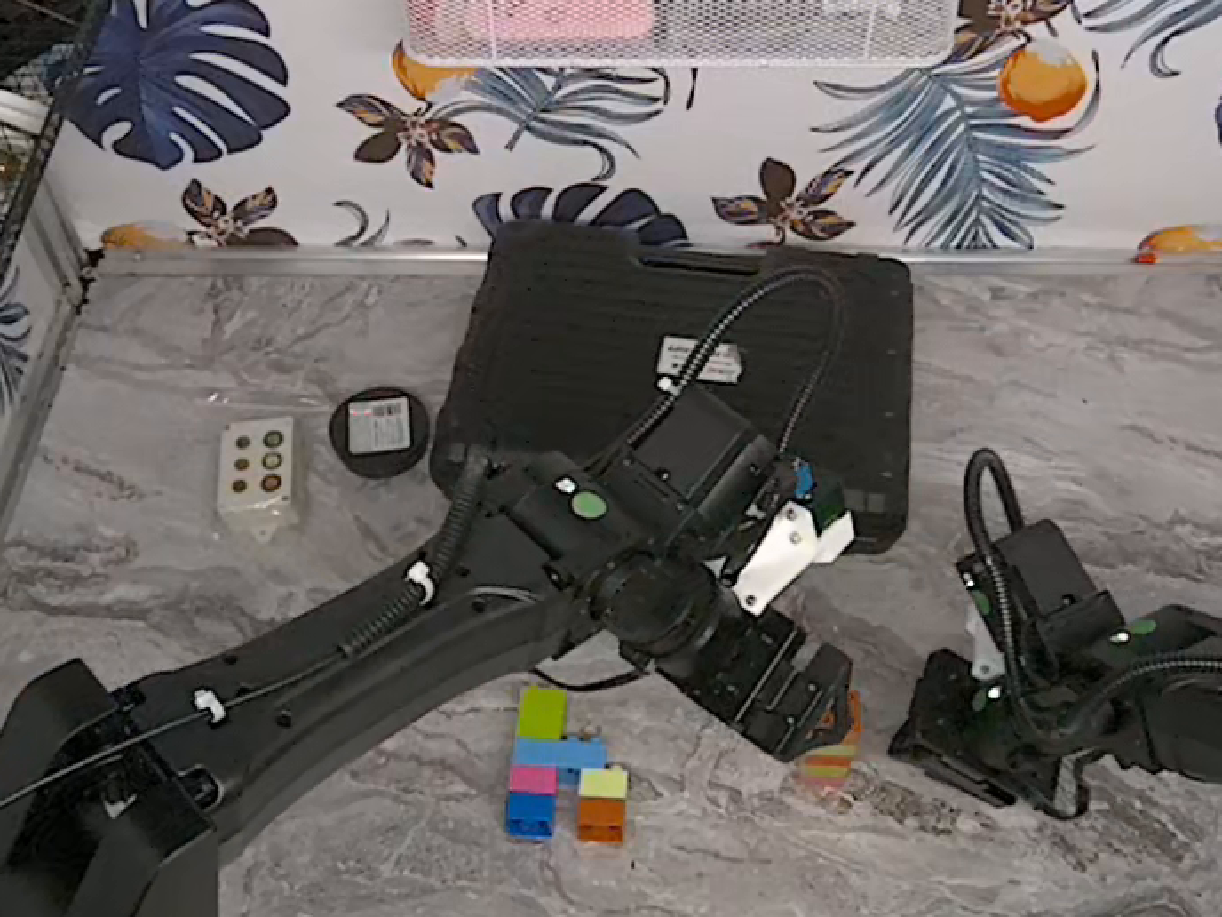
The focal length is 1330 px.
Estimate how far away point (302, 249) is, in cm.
129.3
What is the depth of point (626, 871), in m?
0.886
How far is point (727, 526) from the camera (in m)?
0.669
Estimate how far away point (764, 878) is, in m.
0.884
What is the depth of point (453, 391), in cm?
106.1
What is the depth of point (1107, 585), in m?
1.030
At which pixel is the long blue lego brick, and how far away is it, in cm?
(555, 747), 91.9 cm
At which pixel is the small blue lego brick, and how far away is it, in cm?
(530, 816), 89.3 cm
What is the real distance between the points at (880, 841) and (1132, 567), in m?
0.313
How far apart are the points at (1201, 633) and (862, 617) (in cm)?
36.2
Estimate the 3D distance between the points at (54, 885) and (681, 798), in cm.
51.6
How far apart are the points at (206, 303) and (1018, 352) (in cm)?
73.5
